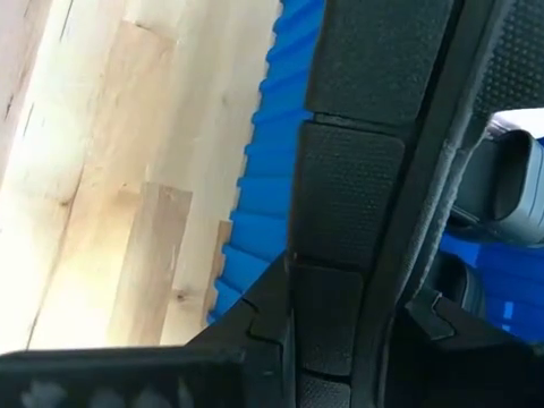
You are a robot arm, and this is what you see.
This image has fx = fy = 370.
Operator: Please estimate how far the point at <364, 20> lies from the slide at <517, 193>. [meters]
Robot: ~0.36 meters.
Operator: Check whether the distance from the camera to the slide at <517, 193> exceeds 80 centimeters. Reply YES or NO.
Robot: NO.
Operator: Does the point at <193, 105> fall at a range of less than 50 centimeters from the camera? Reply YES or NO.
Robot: YES.
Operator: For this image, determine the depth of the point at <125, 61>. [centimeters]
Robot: ~32 centimeters.
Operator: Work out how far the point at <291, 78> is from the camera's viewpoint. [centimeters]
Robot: ~27 centimeters.
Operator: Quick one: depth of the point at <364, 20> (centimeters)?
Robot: ~6 centimeters.
